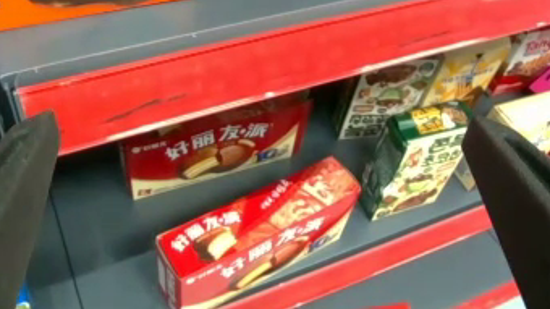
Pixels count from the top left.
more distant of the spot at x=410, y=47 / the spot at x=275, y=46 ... The spot at x=410, y=47
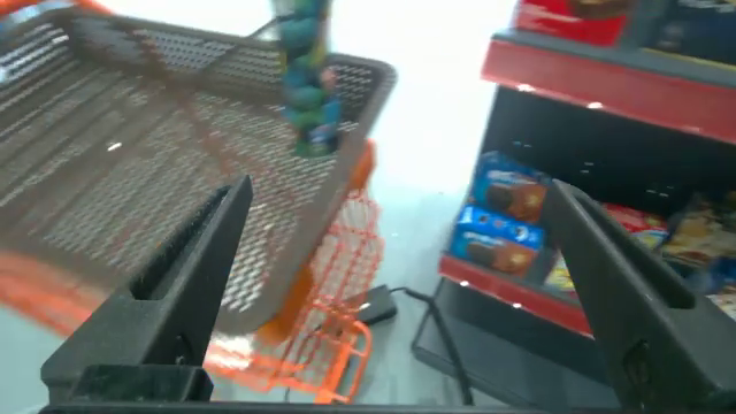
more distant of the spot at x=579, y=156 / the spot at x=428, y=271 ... The spot at x=428, y=271
